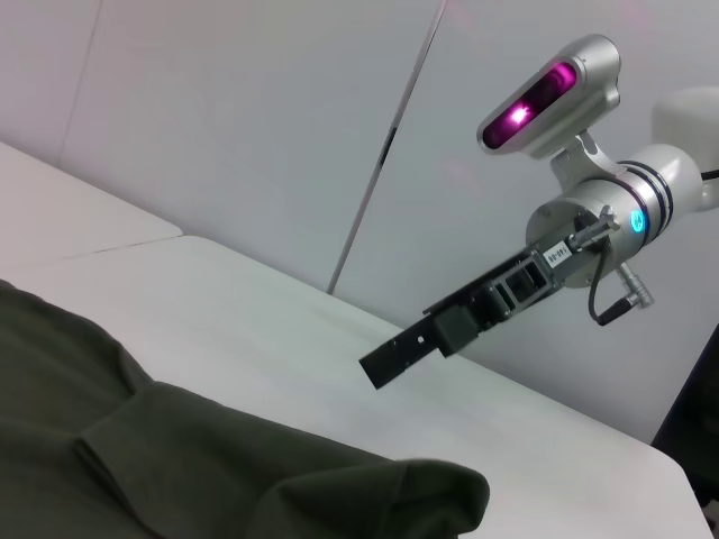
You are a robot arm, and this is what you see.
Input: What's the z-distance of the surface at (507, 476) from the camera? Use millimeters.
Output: About 524 millimeters
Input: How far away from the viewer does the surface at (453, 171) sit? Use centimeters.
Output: About 72.9 centimeters
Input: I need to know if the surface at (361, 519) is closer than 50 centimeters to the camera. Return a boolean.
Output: True
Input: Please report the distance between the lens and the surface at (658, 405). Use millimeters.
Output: About 728 millimeters
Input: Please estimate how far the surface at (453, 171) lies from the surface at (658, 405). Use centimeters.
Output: About 32.9 centimeters
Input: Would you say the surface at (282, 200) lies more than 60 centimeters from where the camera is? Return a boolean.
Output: True
